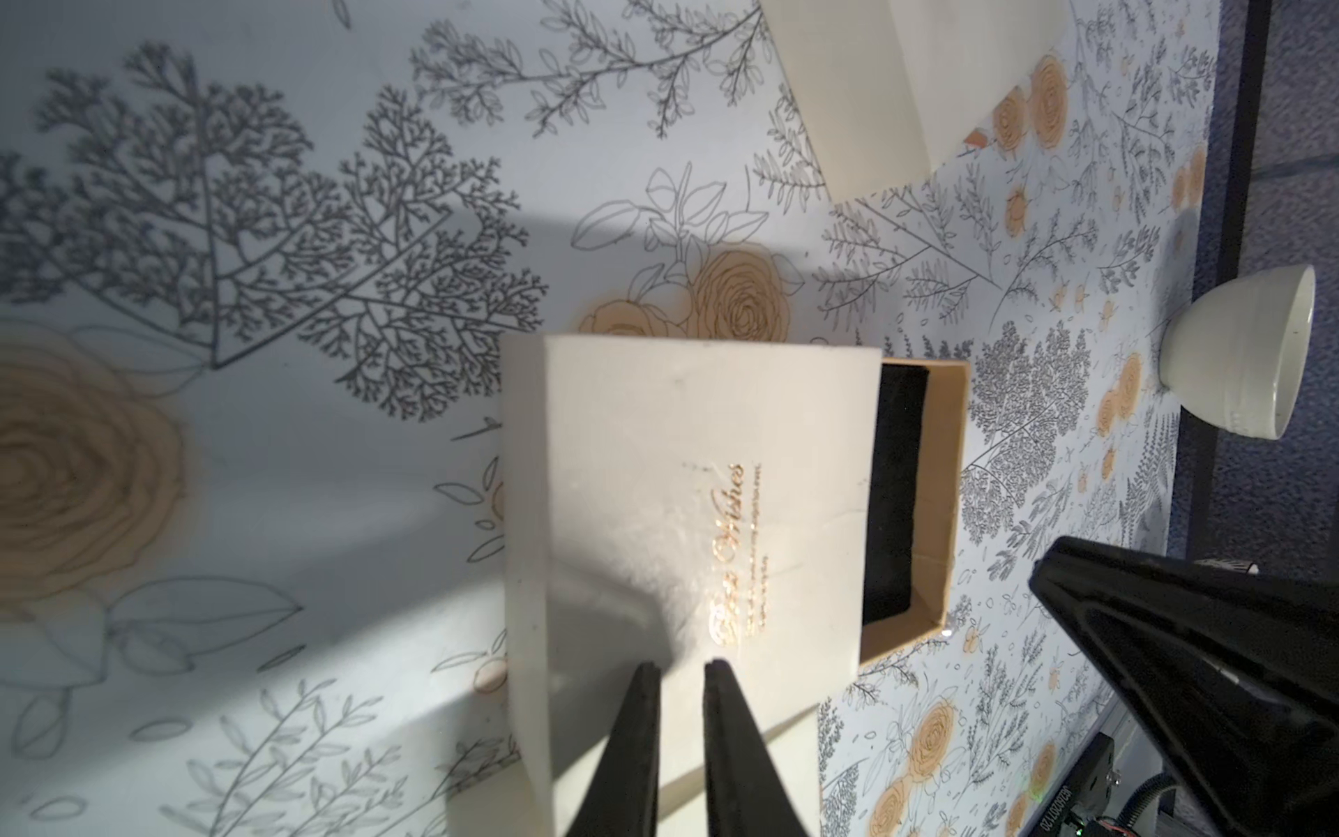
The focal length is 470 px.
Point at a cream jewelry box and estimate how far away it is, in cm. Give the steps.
Pixel: (685, 455)
Edge pixels: (691, 341), (691, 785)
Size in pixels = 785 - 341 = 444 px
True size ≈ 9.3 cm
Distance from the camera = focal length × true size / size in pixels = 470 × 9.3 / 444 = 9.8 cm
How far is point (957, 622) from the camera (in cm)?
24.6
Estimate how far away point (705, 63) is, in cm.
12.7
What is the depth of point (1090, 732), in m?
0.400
